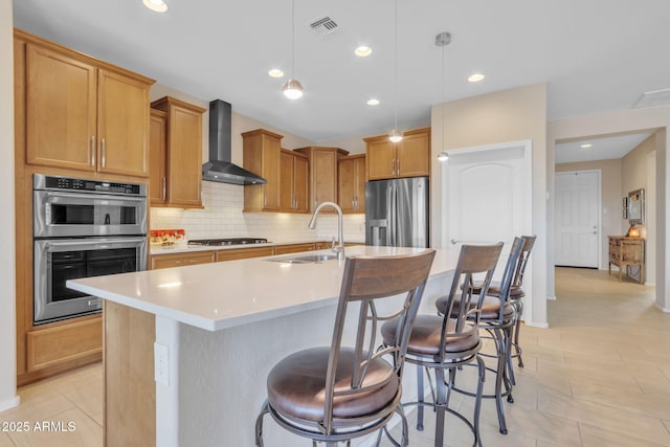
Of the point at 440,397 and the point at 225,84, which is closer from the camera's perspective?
the point at 440,397

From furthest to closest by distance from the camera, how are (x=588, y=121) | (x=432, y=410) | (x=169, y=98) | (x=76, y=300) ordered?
(x=588, y=121) → (x=169, y=98) → (x=76, y=300) → (x=432, y=410)

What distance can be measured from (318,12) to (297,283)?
2.13m

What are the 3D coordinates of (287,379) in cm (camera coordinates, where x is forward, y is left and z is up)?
(100, 15, -48)

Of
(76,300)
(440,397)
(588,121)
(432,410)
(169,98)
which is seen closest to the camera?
(440,397)

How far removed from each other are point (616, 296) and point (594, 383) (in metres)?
3.61

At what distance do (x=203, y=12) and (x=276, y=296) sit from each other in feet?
7.93

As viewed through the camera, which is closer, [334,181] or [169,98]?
[169,98]

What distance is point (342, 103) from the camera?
426cm

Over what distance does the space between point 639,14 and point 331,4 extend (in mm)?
2315

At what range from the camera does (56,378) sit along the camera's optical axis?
7.79 ft

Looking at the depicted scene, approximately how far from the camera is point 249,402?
3.95 ft

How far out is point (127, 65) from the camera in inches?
126

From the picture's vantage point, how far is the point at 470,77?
3.45 metres

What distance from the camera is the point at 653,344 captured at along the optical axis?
3.06 m

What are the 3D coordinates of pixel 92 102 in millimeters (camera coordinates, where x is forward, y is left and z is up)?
(2582, 1931, 968)

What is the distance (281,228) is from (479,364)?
423cm

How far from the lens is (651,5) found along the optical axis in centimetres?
234

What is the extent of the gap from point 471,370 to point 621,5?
2923 millimetres

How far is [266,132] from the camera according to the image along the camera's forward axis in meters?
4.55

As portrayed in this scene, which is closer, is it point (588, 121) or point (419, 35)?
point (419, 35)

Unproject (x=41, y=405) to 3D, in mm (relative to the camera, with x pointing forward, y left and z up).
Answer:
(2023, 1834, -1137)

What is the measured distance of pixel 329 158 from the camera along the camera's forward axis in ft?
18.0
